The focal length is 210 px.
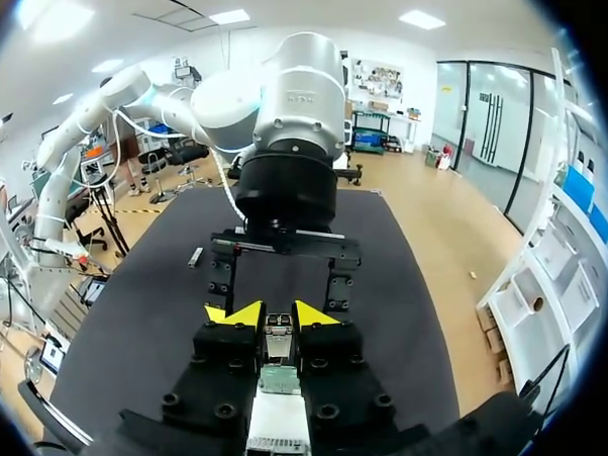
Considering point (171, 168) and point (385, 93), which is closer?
point (171, 168)

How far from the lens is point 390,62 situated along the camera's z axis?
9.163 feet

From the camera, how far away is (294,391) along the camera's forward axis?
0.601 ft

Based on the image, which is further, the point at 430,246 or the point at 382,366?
the point at 430,246

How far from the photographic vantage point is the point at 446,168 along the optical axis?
10.274 feet

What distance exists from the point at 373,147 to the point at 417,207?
5.897 ft

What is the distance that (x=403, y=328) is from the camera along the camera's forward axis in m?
0.29

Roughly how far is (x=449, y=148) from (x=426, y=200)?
189.7 centimetres

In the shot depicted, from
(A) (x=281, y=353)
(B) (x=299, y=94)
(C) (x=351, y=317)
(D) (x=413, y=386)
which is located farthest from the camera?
(C) (x=351, y=317)

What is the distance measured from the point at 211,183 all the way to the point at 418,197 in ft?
8.05

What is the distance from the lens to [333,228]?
49.7cm

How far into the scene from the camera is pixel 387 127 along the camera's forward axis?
348.3 centimetres

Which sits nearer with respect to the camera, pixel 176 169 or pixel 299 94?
pixel 299 94

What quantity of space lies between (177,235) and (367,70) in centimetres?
404.3

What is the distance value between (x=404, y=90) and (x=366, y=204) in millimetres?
4005

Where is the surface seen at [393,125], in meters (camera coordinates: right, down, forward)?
(1.759, -1.951, 3.531)

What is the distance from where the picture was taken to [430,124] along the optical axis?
11.442 feet

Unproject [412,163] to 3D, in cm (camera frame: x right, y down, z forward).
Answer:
(185.6, -108.2, 317.1)

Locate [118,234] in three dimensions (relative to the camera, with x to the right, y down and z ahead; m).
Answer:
(-1.291, 0.045, 1.078)

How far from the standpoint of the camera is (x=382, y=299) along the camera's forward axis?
337mm

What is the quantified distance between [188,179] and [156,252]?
2.54 m

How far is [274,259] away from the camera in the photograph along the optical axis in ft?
1.36

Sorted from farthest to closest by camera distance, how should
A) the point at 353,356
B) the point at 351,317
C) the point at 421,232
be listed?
the point at 421,232, the point at 351,317, the point at 353,356
